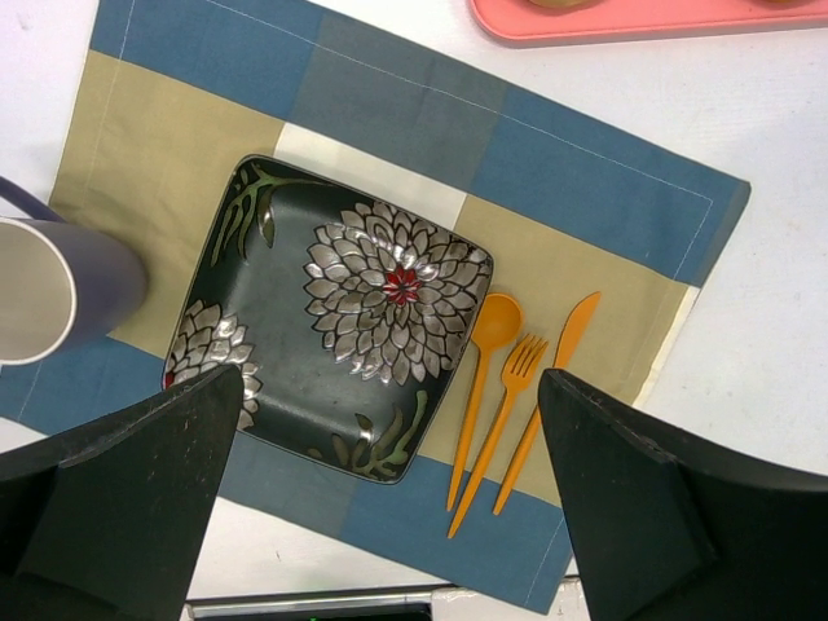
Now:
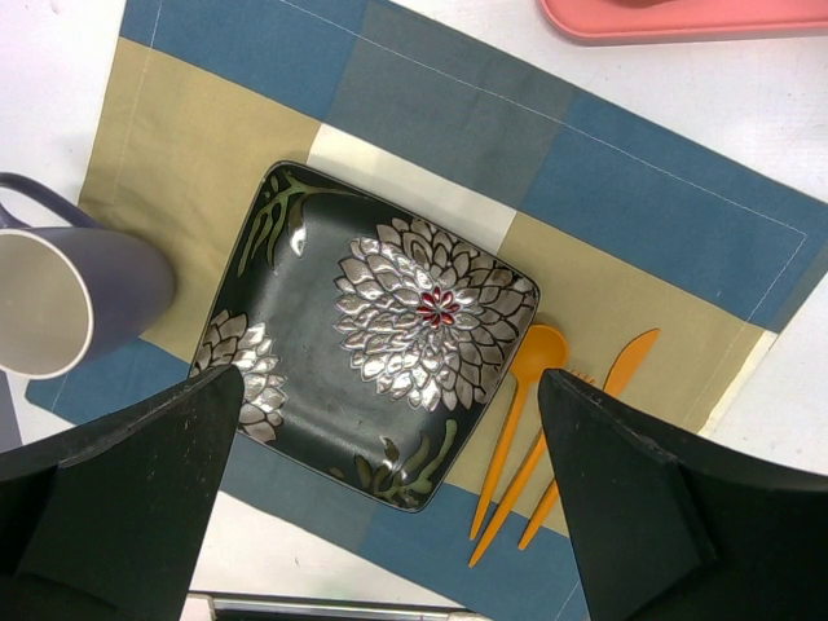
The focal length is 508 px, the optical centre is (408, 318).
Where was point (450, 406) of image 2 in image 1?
[420, 378]
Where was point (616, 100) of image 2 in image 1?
[544, 92]
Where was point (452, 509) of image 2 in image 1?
[427, 481]
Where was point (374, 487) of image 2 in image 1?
[352, 463]
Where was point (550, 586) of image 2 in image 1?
[526, 549]
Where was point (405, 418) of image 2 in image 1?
[377, 393]
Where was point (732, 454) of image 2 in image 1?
on the gripper
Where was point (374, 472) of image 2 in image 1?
[351, 449]
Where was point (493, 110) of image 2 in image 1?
[439, 105]
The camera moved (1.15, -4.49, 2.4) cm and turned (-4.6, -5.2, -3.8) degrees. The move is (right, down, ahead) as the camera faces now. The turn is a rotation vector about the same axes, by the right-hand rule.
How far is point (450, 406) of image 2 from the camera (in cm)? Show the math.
Match in image 1: (420, 378)
Lens distortion: small
With the camera's turn undone = (420, 378) rotated by (4.6, 5.2, 3.8) degrees = (463, 339)
Shift in y = 339 - 406 = -67 px
Pixels from centre = 339 - 318 = 21 px
Depth = (focal length · move down - pixels from centre · move ahead) / shift = (508 · (-4.49) - 21 · 2.4) / (-67) = (-2280.92 - 50.4) / (-67) = -2331.32 / (-67) = 34.8 cm
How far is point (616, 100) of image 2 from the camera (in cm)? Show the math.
Match in image 1: (544, 92)
Lens distortion: small
With the camera's turn undone = (544, 92) rotated by (4.6, 5.2, 3.8) degrees = (619, 45)
Shift in y = 45 - 100 = -55 px
Pixels from centre = 45 - 318 = -273 px
Depth = (focal length · move down - pixels from centre · move ahead) / shift = (508 · (-4.49) - (-273) · 2.4) / (-55) = (-2280.92 - (-655.2)) / (-55) = -1625.72 / (-55) = 29.6 cm
